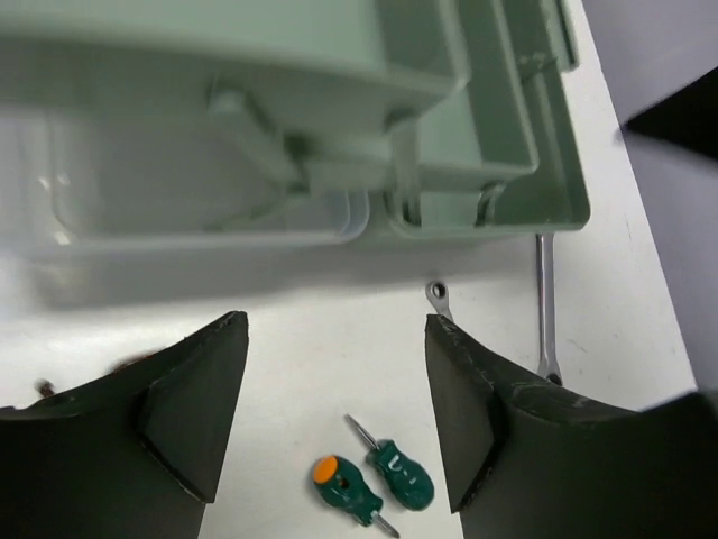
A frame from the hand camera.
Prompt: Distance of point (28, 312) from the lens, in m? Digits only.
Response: 0.280

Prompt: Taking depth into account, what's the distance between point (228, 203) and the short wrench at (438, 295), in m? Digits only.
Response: 0.214

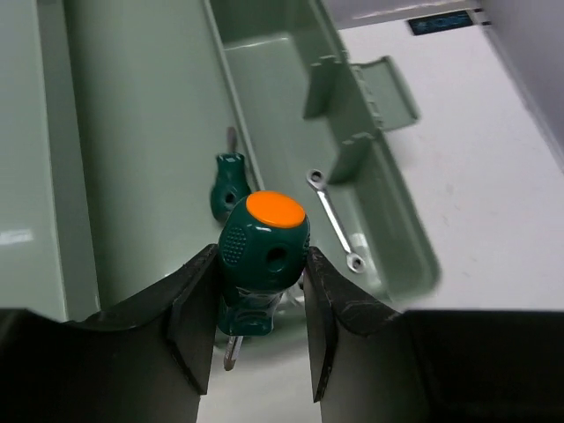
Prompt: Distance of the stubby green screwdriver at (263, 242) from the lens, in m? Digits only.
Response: 0.118

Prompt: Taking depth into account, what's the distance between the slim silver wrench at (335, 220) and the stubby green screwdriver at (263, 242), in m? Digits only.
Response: 0.316

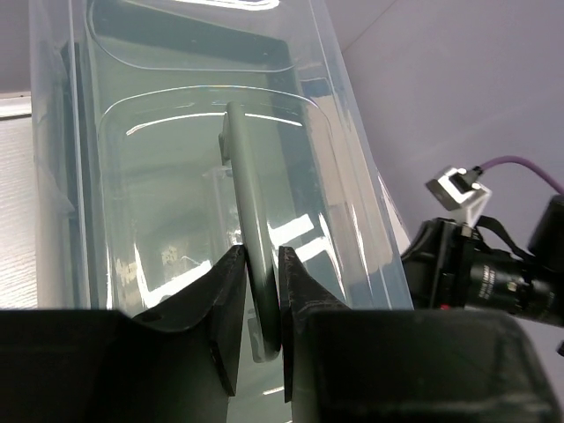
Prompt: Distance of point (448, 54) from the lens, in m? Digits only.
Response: 0.522

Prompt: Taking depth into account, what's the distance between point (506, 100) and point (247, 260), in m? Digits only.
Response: 0.523

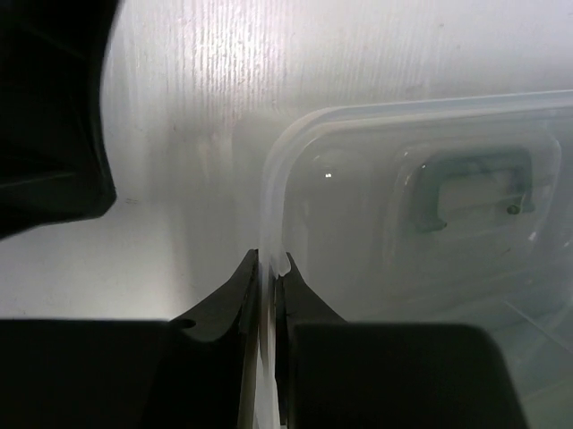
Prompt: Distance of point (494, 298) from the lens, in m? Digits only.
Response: 0.334

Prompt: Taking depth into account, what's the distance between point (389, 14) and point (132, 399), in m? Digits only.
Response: 0.244

